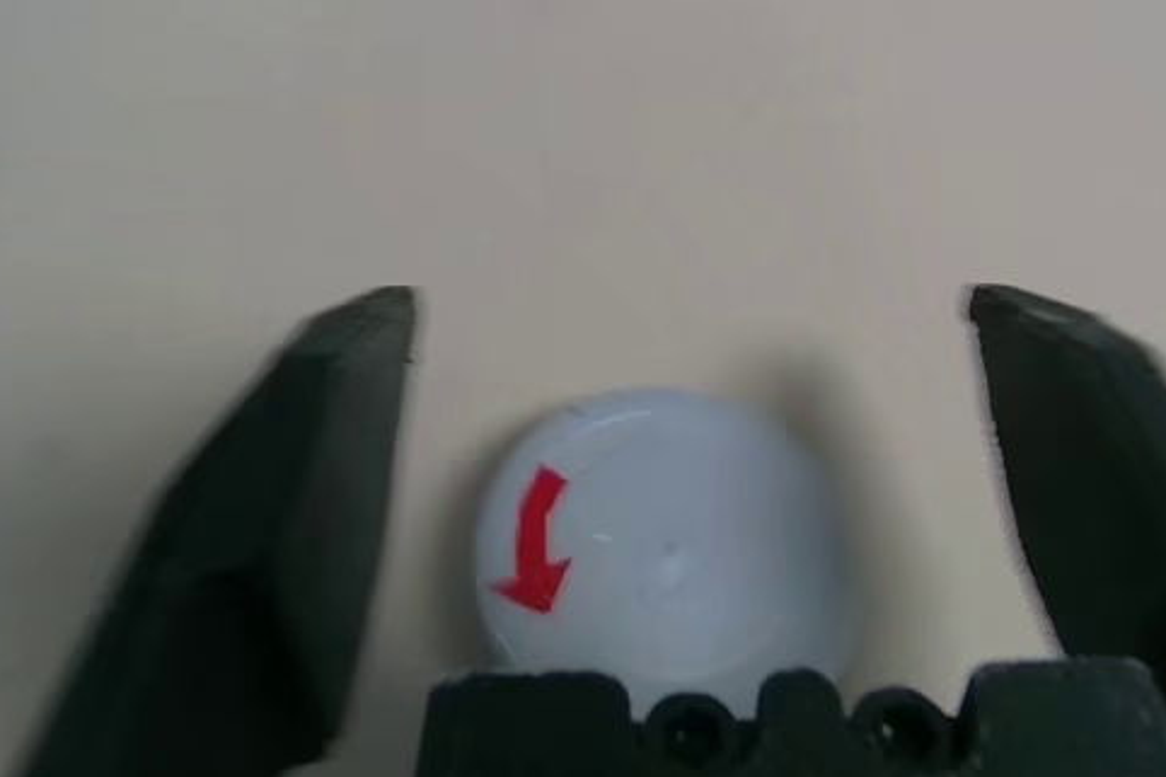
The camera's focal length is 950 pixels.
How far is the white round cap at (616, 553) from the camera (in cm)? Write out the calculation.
Real size ≈ 5.7 cm
Edges: (474, 557), (844, 549)
Size in the image = sqrt((844 - 474)^2 + (557 - 549)^2) = 370 px
Depth = focal length * real size / size in the image = 950 * 5.7 / 370 = 14.6 cm
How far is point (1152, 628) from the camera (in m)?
0.080
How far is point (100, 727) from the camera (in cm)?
6.3
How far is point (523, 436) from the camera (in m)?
0.161
